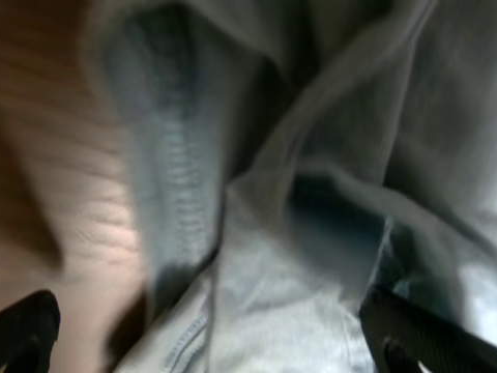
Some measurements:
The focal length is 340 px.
Looking through the camera, the cloth near (330, 117) is about 8.2 centimetres away.
In the wrist camera view, aligning the jaws with the cloth near (330, 117) takes a move of 3.0 centimetres right and 5.1 centimetres up.
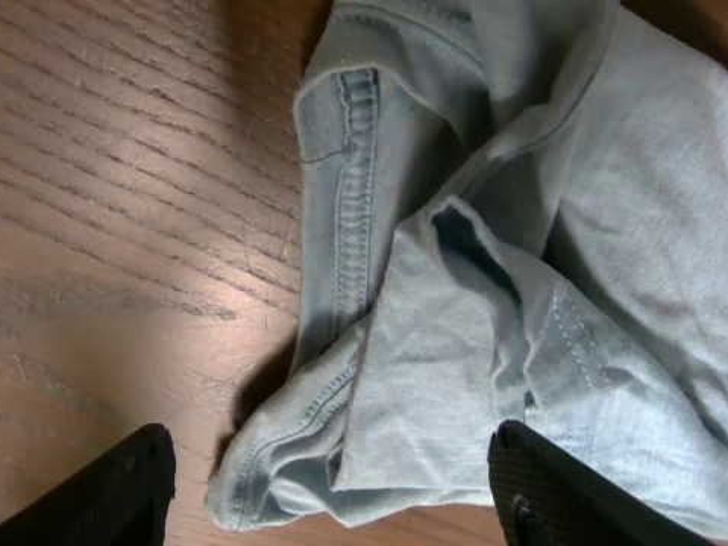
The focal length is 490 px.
Looking through the camera, the cloth near (560, 191) is about 13.0 centimetres away.
In the wrist camera view, aligning the jaws with the cloth near (560, 191) takes a move of 6.1 centimetres right and 3.5 centimetres up.
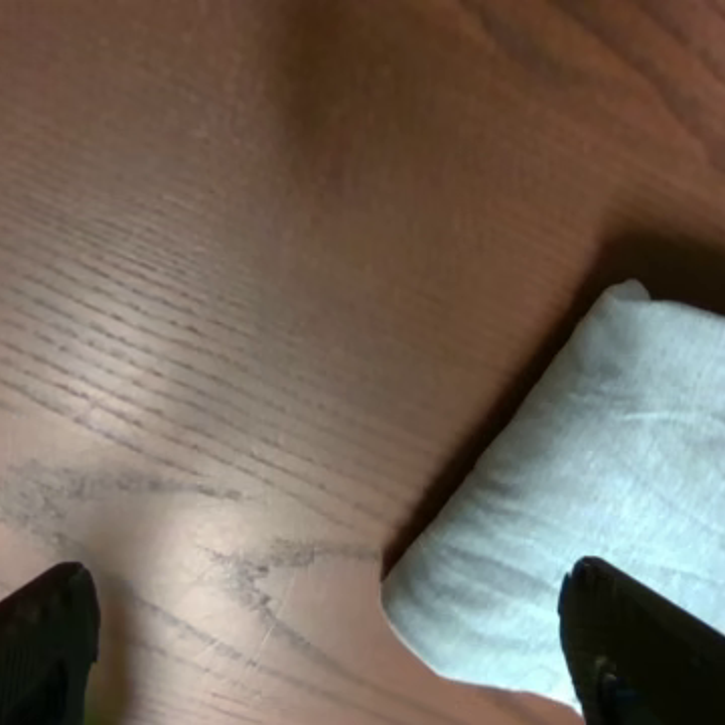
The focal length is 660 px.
Looking through the camera, the cloth near (695, 460) is about 21.6 centimetres away.
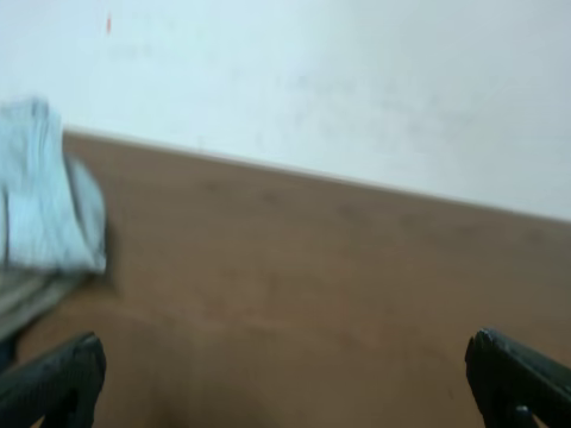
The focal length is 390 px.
Looking through the camera, the cloth near (5, 203) is about 25.2 centimetres away.
